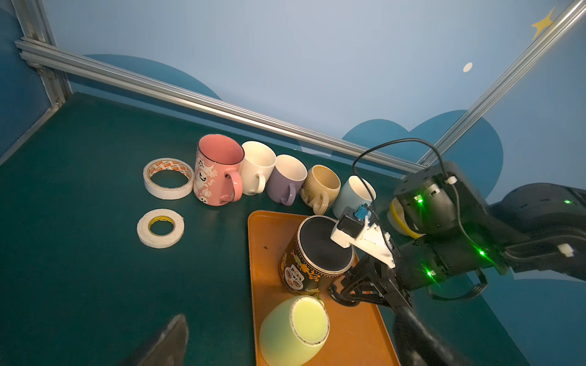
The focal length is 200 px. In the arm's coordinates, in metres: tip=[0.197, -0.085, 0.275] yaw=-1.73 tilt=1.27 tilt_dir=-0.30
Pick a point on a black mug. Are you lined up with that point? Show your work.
Black mug: at (317, 249)
Where the gripper would land, going straight down: below the image
Gap right in the image ≈ 0.117 m
Gap up in the image ≈ 0.143 m
Image right, in the arm's axes = (cos(yaw), sin(yaw)) = (cos(-1.73), sin(-1.73)) = (-0.159, -0.987)
Image up, in the arm's axes = (-sin(yaw), cos(yaw)) = (0.987, -0.159)
Move = gap right × image right + gap up × image up = 0.117 × (-0.159, -0.987) + 0.143 × (0.987, -0.159) = (0.123, -0.138) m
Goal = tip + move = (0.197, -0.085) + (0.123, -0.138) = (0.320, -0.223) m
Distance to move = √(0.123² + (-0.138)²) = 0.185 m
Lined up (within 0.02 m)? 0.185 ≥ 0.02, so no
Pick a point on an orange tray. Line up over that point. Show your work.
Orange tray: at (272, 240)
Where the gripper would land, going straight down: below the image
Gap right in the image ≈ 0.078 m
Gap up in the image ≈ 0.213 m
Image right, in the arm's axes = (cos(yaw), sin(yaw)) = (cos(-1.73), sin(-1.73)) = (-0.159, -0.987)
Image up, in the arm's axes = (-sin(yaw), cos(yaw)) = (0.987, -0.159)
Move = gap right × image right + gap up × image up = 0.078 × (-0.159, -0.987) + 0.213 × (0.987, -0.159) = (0.198, -0.111) m
Goal = tip + move = (0.197, -0.085) + (0.198, -0.111) = (0.395, -0.196) m
Distance to move = √(0.198² + (-0.111)²) = 0.227 m
Lined up to begin with (within 0.02 m)? 0.227 ≥ 0.02, so no
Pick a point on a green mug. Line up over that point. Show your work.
Green mug: at (294, 332)
Where the gripper would land, going straight down: below the image
Gap right in the image ≈ 0.080 m
Gap up in the image ≈ 0.034 m
Image right, in the arm's axes = (cos(yaw), sin(yaw)) = (cos(-1.73), sin(-1.73)) = (-0.159, -0.987)
Image up, in the arm's axes = (-sin(yaw), cos(yaw)) = (0.987, -0.159)
Move = gap right × image right + gap up × image up = 0.080 × (-0.159, -0.987) + 0.034 × (0.987, -0.159) = (0.021, -0.084) m
Goal = tip + move = (0.197, -0.085) + (0.021, -0.084) = (0.218, -0.169) m
Distance to move = √(0.021² + (-0.084)²) = 0.087 m
Lined up to begin with (within 0.02 m)? 0.087 ≥ 0.02, so no
